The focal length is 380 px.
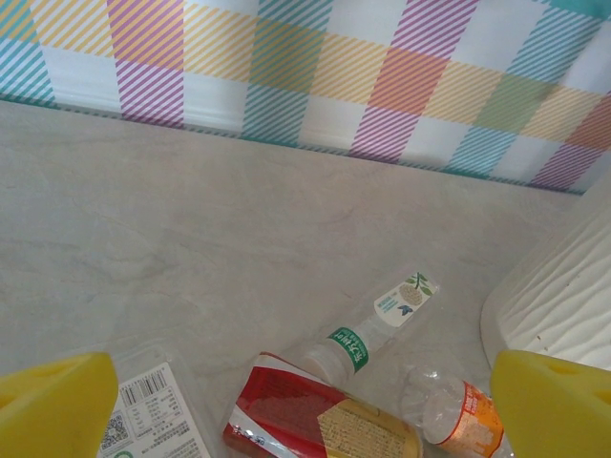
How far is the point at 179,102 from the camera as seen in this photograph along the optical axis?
53.4 cm

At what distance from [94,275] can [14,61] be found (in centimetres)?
33.2

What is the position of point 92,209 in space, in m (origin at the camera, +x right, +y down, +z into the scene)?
(-0.233, -0.023, 0.416)

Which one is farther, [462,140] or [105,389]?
[462,140]

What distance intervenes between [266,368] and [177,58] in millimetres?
412

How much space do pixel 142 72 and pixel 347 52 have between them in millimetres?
276

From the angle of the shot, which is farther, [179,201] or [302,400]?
[179,201]

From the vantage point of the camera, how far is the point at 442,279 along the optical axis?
0.47 m

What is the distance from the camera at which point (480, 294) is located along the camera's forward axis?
1.520 feet

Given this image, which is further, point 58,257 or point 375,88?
point 375,88

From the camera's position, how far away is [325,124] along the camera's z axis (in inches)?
22.53

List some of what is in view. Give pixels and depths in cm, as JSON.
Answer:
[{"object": "white-label bottle", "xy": [382, 320], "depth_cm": 34.0}, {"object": "red bottle", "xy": [286, 415], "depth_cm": 26.1}, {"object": "barcoded pack", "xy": [153, 415], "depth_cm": 25.5}, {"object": "small orange bottle", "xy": [458, 415], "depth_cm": 30.0}]

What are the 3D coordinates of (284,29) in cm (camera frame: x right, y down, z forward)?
(-1.9, -25.3, 46.8)

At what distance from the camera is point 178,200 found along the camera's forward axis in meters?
0.45

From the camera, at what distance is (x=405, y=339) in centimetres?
39.8

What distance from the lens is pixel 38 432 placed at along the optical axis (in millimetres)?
68

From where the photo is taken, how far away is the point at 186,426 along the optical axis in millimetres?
254

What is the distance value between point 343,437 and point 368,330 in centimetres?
10.1
